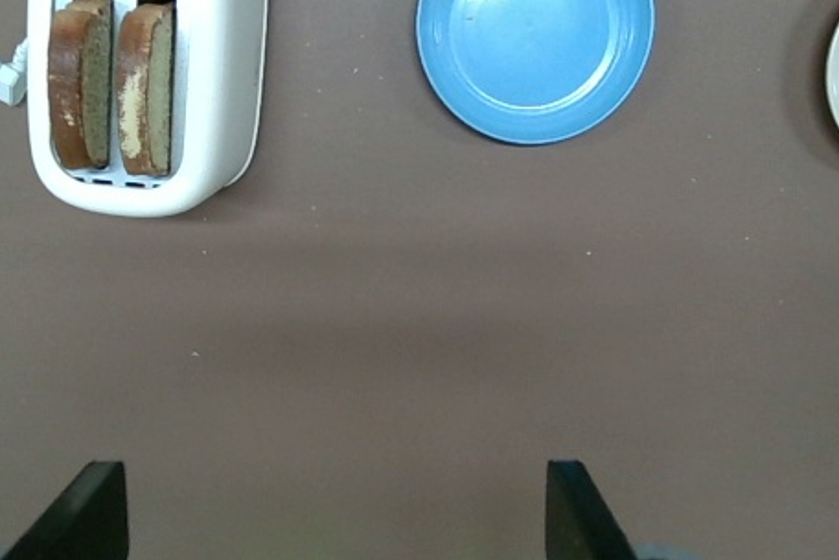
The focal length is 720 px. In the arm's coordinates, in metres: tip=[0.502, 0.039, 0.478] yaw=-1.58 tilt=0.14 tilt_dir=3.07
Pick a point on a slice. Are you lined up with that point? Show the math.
Slice: pixel (80, 26)
Spot straight below the gripper: (377, 151)
Offset right in the image ~ -0.168 m
Offset up in the image ~ 0.108 m
Image right, in the arm's axes = (cos(yaw), sin(yaw)) = (cos(-1.58), sin(-1.58)) = (-0.009, -1.000)
Image up, in the arm's axes = (-sin(yaw), cos(yaw)) = (1.000, -0.009)
Move = offset right * image right + offset up * image up = -0.168 * (-0.009, -1.000) + 0.108 * (1.000, -0.009) = (0.110, 0.167) m
New position = tip + move = (0.502, 0.039) + (0.110, 0.167) = (0.612, 0.206) m
Distance to move = sqrt(0.110**2 + 0.167**2) = 0.200 m
Lined up (within 0.02 m)? 0.200 >= 0.02, so no
